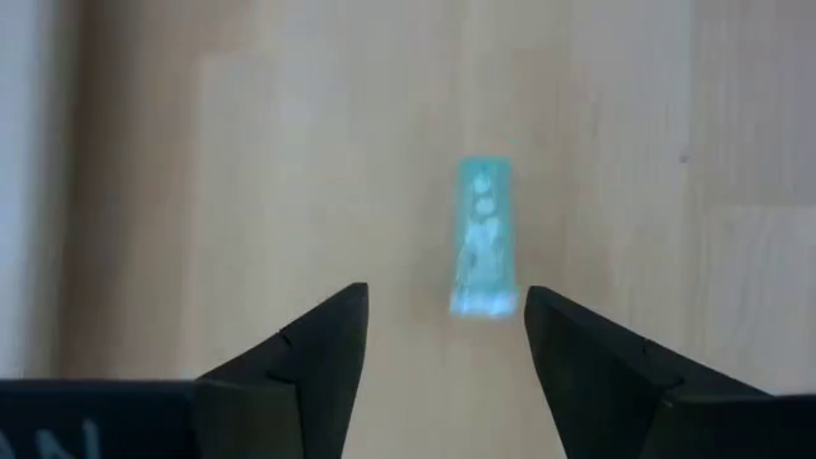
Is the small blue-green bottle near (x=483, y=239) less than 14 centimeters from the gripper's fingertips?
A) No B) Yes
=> B) Yes
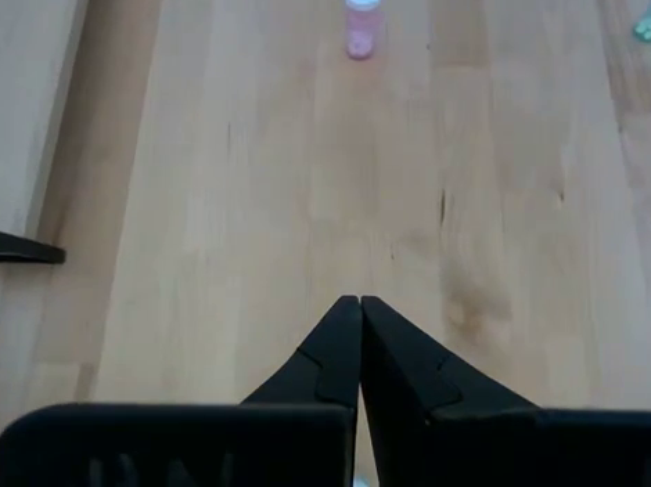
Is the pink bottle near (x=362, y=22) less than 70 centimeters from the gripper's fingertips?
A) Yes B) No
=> A) Yes
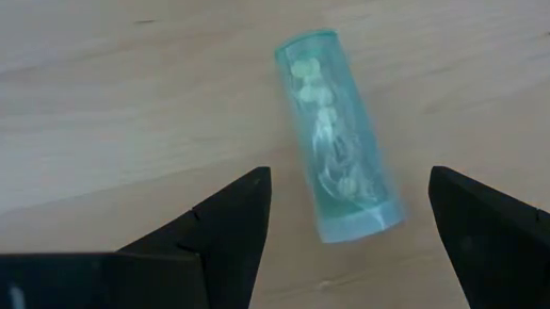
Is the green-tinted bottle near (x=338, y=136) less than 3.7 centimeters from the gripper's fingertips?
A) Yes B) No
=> A) Yes
